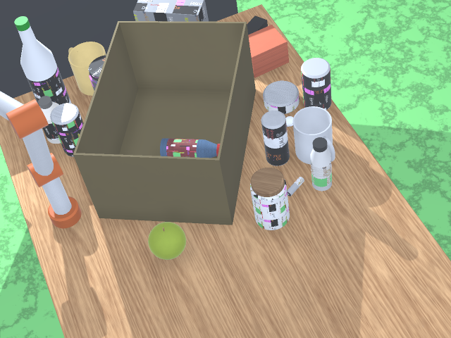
How far apart, point to point, are the bottle at (320, 165) and the spot at (349, 54) in feet? A rough figure will do. Write numbers in words.
Answer:
five feet
nearer the camera? the bottle at (320, 165) or the spot at (160, 107)
Answer:
the bottle at (320, 165)
Pick the farther one: the spot at (204, 335) or the spot at (313, 91).
Answer:
the spot at (313, 91)
The can at (275, 138) is how far from the camera in feet? A rough figure will do. Write numbers in words.
Answer:
six feet
